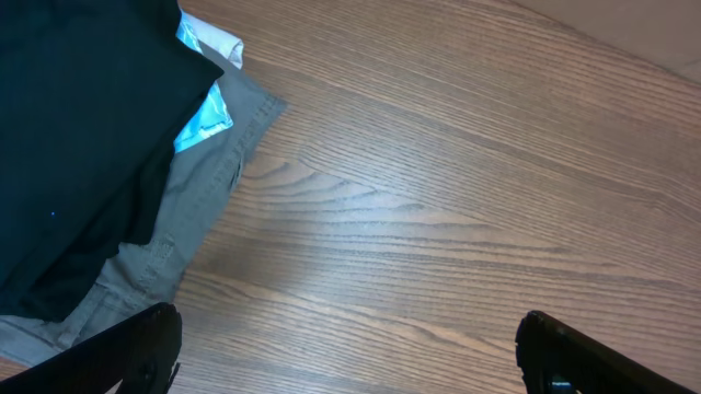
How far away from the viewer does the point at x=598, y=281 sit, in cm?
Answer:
About 42.1 centimetres from the camera.
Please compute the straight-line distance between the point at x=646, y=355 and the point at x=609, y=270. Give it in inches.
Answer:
It's about 4.6 inches.
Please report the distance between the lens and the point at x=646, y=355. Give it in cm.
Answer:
Roughly 43.2 centimetres.
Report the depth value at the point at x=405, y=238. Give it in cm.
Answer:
It's roughly 37.4 centimetres from the lens.
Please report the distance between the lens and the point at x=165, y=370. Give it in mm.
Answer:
The point at x=165, y=370 sits about 88 millimetres away.
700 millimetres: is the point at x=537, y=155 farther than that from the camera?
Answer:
nope
